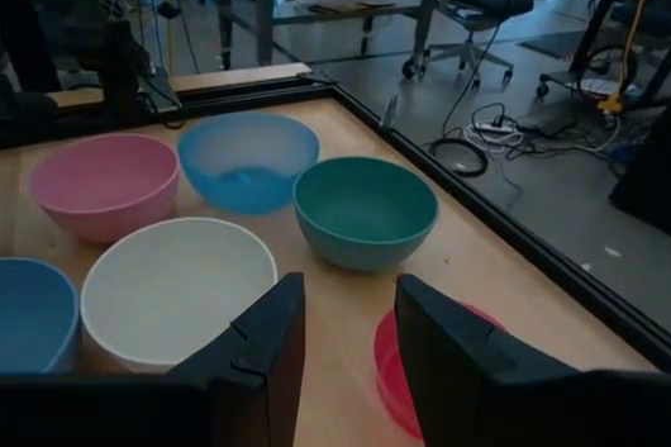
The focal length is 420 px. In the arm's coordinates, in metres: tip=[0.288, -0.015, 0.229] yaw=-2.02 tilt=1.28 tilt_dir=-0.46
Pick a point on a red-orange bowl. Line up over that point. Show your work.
Red-orange bowl: pixel (388, 370)
Where the gripper would land: below the picture
Gap right in the picture ≈ 0.067 m
Gap up in the picture ≈ 0.123 m
Picture right, in the arm's axes = (cos(yaw), sin(yaw)) = (cos(-2.02), sin(-2.02)) = (-0.434, -0.901)
Picture up, in the arm's axes = (-sin(yaw), cos(yaw)) = (0.901, -0.434)
Move = gap right * picture right + gap up * picture up = 0.067 * (-0.434, -0.901) + 0.123 * (0.901, -0.434) = (0.082, -0.114) m
Goal = tip + move = (0.288, -0.015) + (0.082, -0.114) = (0.370, -0.129) m
Distance to move = sqrt(0.082^2 + (-0.114)^2) = 0.140 m
Lined up to begin with (within 0.02 m)? 0.140 >= 0.02, so no
